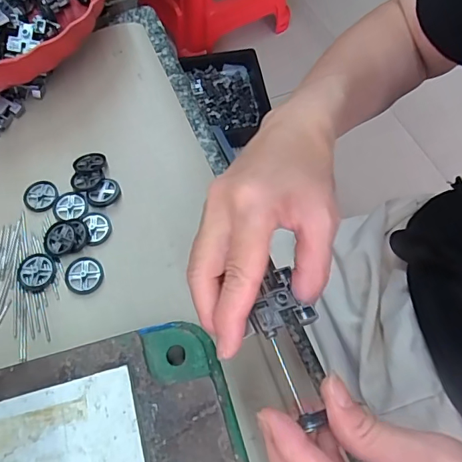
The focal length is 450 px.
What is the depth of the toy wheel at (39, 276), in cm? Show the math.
Endpoints: (37, 253), (37, 293)
Physical size: about 3.0 cm
Size in the image = 293 - 253 = 40 px
Depth = focal length * physical size / size in the image = 450 * 3.0 / 40 = 33.8 cm
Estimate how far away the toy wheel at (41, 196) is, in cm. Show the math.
Endpoints: (22, 197), (58, 197)
Physical size: about 3.0 cm
Size in the image = 58 - 22 = 36 px
Depth = focal length * physical size / size in the image = 450 * 3.0 / 36 = 37.5 cm
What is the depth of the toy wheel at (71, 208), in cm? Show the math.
Endpoints: (52, 208), (89, 208)
Physical size: about 2.9 cm
Size in the image = 89 - 52 = 37 px
Depth = focal length * physical size / size in the image = 450 * 2.9 / 37 = 35.3 cm
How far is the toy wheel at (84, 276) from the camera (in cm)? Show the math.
Endpoints: (64, 276), (104, 276)
Physical size: about 2.9 cm
Size in the image = 104 - 64 = 40 px
Depth = focal length * physical size / size in the image = 450 * 2.9 / 40 = 32.6 cm
